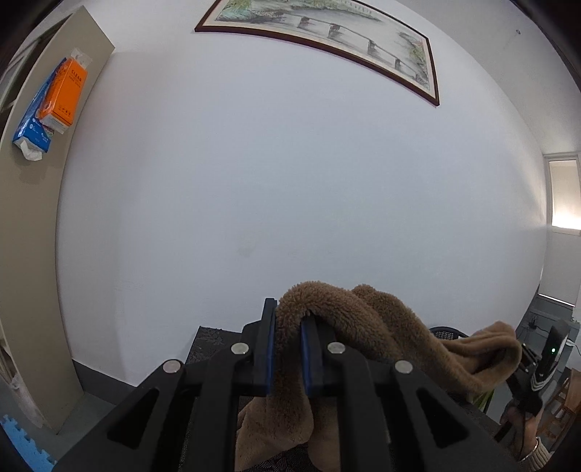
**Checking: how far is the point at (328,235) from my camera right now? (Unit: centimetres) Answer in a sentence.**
Relative to the camera, the point at (328,235) sits at a depth of 77.8 cm.

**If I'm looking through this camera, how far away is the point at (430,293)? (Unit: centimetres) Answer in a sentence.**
The distance from the camera to the point at (430,293) is 91.3 cm.

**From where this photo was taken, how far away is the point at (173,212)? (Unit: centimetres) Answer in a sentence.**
The camera sees the point at (173,212) at a depth of 67.6 cm.

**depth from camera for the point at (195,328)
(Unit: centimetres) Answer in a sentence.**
The depth of the point at (195,328) is 75.0 cm.

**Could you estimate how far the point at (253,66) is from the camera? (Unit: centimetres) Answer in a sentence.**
The distance between the lens and the point at (253,66) is 63.6 cm.

